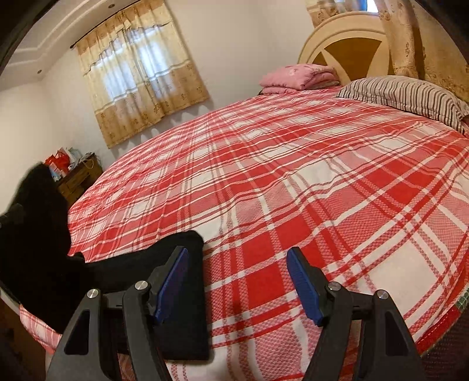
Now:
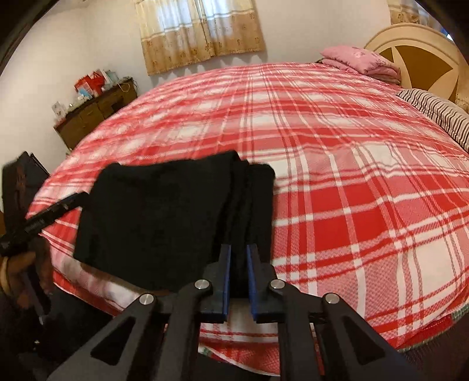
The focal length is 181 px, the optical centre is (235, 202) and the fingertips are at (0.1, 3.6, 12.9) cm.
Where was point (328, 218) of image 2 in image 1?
[260, 269]
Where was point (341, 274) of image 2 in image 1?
[278, 327]
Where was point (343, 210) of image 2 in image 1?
[275, 256]
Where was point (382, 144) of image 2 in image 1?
[318, 161]
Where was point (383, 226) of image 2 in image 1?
[320, 262]
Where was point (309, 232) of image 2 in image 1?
[242, 289]
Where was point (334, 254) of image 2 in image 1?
[269, 307]
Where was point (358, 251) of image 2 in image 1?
[295, 299]
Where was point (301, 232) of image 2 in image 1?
[234, 291]
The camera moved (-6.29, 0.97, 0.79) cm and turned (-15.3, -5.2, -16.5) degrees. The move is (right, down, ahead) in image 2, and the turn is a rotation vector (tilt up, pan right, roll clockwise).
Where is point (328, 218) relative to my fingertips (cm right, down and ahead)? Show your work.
In image 1: (260, 269)
Lens distortion: too large to triangulate
Depth by eye: about 15.2 cm
Right of the camera: about 8.6 cm
Down from the camera: about 1.5 cm
Offset = (right, down, depth) - fingertips = (8.6, 1.5, 15.2) - (0.1, 3.6, 12.9) = (8.5, -2.1, 2.3) cm
If I closed now, would that point be between the fingertips? no
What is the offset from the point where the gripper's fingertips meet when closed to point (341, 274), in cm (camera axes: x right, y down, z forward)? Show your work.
In image 1: (278, 327)
Lens distortion: too large to triangulate
Depth by eye: about 11.3 cm
Right of the camera: about 8.1 cm
Down from the camera: about 5.5 cm
Offset = (right, down, depth) - fingertips = (8.1, 5.5, 11.3) - (0.1, 3.6, 12.9) = (8.0, 1.9, -1.6) cm
If I closed now, would that point be between the fingertips? no
